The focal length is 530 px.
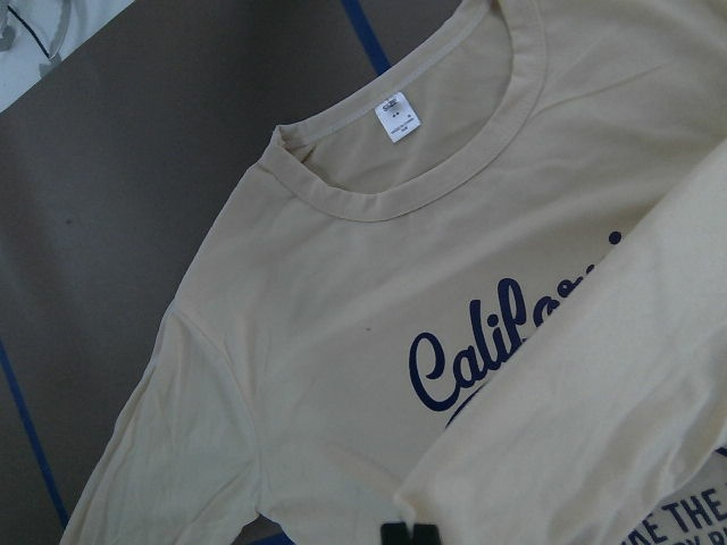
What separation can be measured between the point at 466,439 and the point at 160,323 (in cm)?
28.1

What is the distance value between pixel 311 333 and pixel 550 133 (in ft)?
0.631

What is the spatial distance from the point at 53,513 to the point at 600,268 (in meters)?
0.461

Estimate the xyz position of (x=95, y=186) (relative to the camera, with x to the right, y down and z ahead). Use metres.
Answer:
(-0.209, -0.066, 0.409)

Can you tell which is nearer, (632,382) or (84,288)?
(632,382)

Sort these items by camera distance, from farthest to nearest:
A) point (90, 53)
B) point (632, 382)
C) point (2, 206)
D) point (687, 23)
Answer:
point (2, 206) > point (90, 53) > point (687, 23) > point (632, 382)

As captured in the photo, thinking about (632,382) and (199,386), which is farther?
(199,386)

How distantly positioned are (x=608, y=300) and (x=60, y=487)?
17.37 inches

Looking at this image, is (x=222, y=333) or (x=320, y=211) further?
(x=222, y=333)

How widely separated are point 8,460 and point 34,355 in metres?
0.098

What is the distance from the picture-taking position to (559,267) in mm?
295

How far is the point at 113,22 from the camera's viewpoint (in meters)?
0.400

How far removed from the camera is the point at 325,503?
0.346 meters

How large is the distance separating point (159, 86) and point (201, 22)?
5.6 cm

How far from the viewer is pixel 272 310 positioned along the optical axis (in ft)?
1.183

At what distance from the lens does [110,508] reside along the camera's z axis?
1.336 feet

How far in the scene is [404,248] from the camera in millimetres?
329

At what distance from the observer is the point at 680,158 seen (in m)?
0.271

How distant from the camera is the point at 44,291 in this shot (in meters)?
0.429

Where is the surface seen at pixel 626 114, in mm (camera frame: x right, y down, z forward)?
(143, -86, 286)

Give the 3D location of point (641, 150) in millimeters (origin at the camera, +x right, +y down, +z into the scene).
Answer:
(149, -65, 283)

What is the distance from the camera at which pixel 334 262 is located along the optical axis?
345mm

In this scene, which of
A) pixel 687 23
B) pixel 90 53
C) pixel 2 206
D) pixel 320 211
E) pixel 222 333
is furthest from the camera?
pixel 2 206
